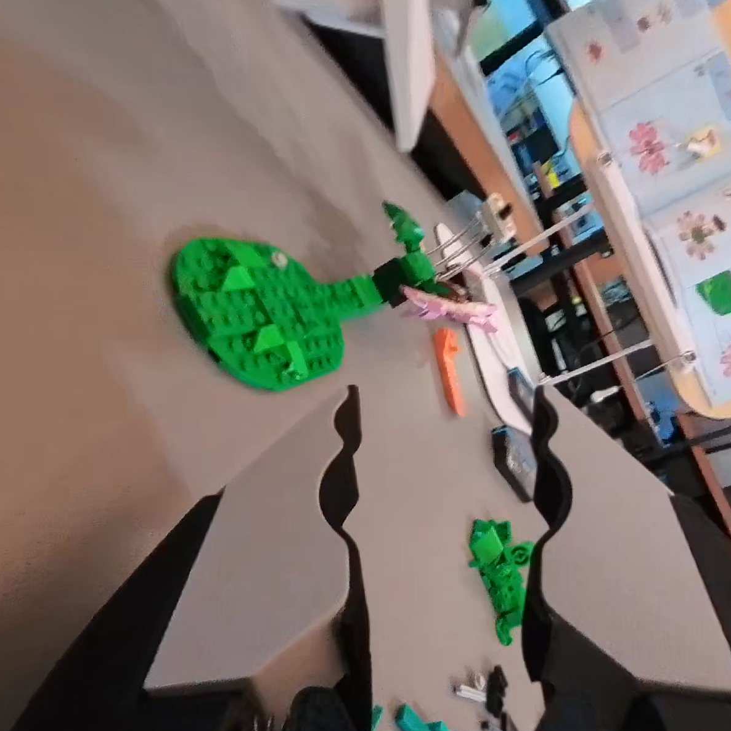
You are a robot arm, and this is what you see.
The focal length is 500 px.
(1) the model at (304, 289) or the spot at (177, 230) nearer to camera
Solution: The spot at (177, 230)
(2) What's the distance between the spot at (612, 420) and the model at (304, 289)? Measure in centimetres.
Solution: 219.7 centimetres
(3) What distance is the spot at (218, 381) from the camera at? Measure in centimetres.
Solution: 18.5 centimetres
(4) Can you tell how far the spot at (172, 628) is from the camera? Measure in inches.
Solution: 2.8 inches
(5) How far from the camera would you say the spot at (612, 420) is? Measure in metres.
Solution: 2.089 metres
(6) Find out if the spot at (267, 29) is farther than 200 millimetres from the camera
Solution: Yes
